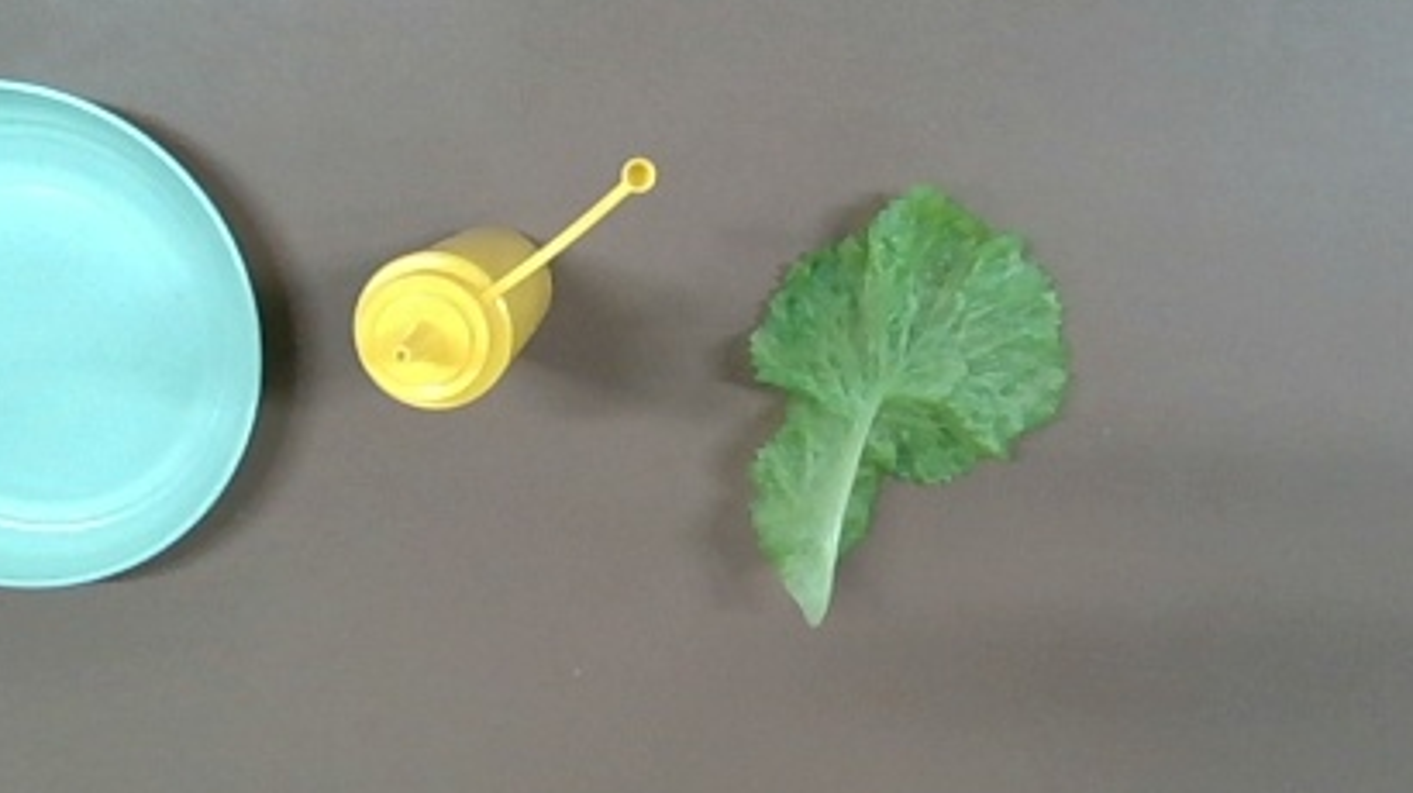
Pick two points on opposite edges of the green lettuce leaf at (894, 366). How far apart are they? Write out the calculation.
Real span ≈ 14.3 cm
Edges: (753, 492), (1024, 253)
Span in the image = sqrt((1024 - 753)^2 + (492 - 253)^2) = 361 px
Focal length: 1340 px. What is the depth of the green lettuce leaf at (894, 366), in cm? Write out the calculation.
Depth = focal length * real span / span in the image = 1340 * 14.3 / 361 = 53.1 cm
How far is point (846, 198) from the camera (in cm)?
53.1
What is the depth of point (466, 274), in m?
0.395
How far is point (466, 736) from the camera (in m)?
0.578
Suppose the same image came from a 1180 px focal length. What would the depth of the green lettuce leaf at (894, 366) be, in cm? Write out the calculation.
Depth = focal length * real span / span in the image = 1180 * 14.3 / 361 = 46.7 cm
